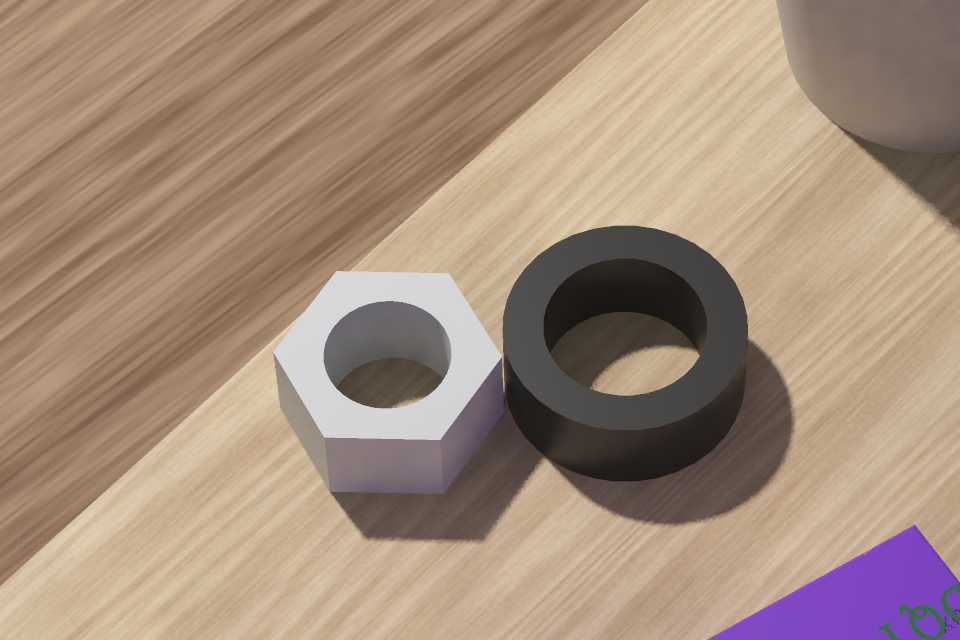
The distance from the camera to the nut at pixel x=381, y=330 is 778 millimetres.
A straight line from the nut at pixel x=381, y=330 to the spot at x=196, y=390 would be 39 millimetres long.
From where the picture was taken, the spot at x=196, y=390 is about 784 millimetres away.
Measured from the camera, the spot at x=385, y=40 is 832 millimetres away.
Relative to the camera, the spot at x=305, y=514 sits at a depth of 767 millimetres.
The depth at the spot at x=573, y=276 is 775 millimetres.
From where the picture was taken, the spot at x=761, y=512 is about 765 millimetres away.
The depth at the spot at x=467, y=24 is 833 millimetres.
